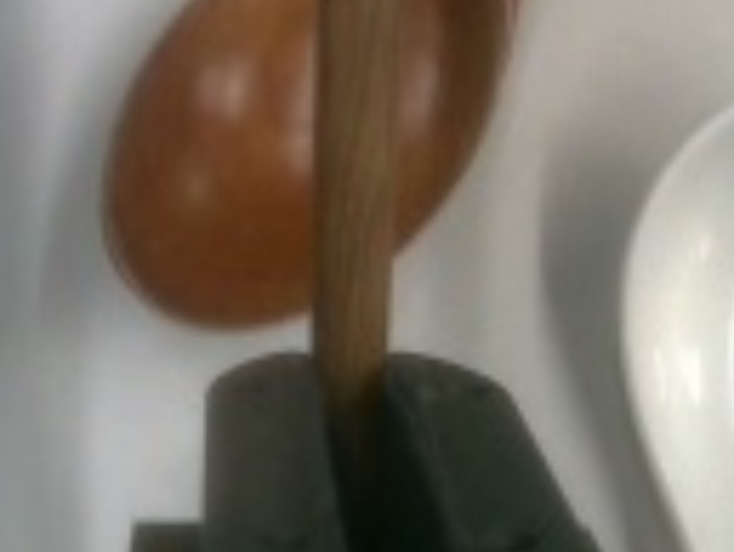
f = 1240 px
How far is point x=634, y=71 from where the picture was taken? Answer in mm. approx. 188 millimetres
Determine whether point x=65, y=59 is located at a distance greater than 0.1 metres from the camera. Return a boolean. true
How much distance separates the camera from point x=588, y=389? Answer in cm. approx. 18.3 centimetres
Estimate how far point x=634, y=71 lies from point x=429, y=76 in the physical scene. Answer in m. approx. 0.042 metres
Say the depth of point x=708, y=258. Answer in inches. approx. 6.8 inches
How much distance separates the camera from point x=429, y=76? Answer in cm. approx. 15.9 centimetres
